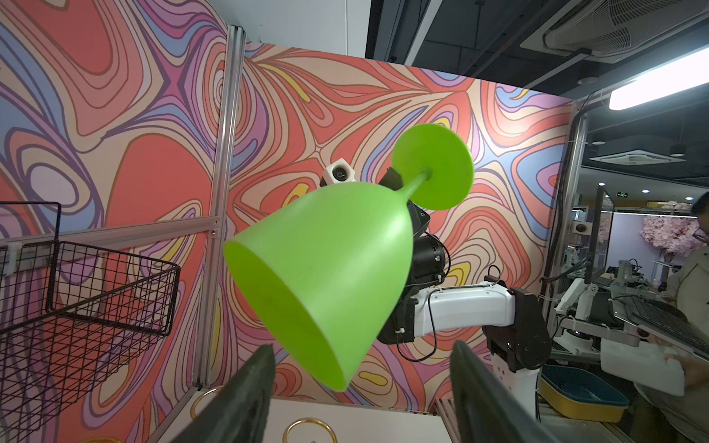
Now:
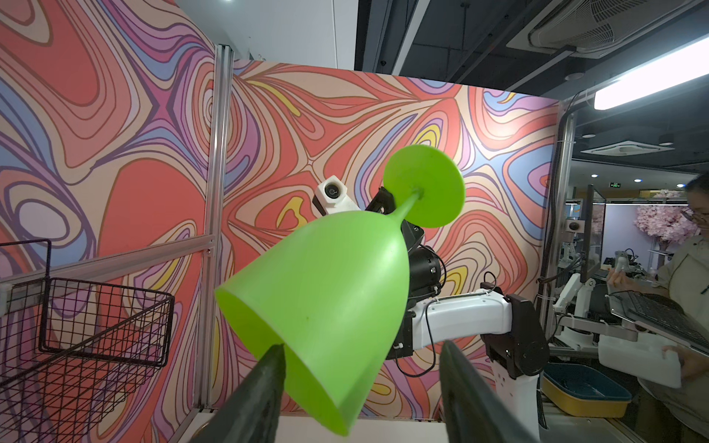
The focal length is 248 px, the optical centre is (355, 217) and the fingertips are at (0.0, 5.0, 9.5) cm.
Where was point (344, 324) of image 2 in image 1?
[346, 282]
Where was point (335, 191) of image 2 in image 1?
[343, 174]
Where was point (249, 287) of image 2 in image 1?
[257, 239]
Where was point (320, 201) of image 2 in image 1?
[327, 182]
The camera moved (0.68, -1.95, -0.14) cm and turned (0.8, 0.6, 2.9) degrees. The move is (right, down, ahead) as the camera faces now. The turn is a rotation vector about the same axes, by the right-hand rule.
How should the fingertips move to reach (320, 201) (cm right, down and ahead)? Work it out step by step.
Match in image 1: (327, 182)
Lens distortion: small, but non-square pixels can throw off triangulation
Depth by eye ≈ 32.0 cm
Right of the camera = (x - centre x) * depth / focal length = (320 - 355) * 32.0 / 248 = -4.5 cm
Down from the camera = (y - centre y) * depth / focal length = (201 - 217) * 32.0 / 248 = -2.1 cm
From the fingertips = (right, down, depth) - fingertips = (-4.5, -2.1, 32.0) - (0.0, 5.0, 9.5) = (-4.5, -7.1, 22.5) cm
Would closing now pinch that exact spot? no
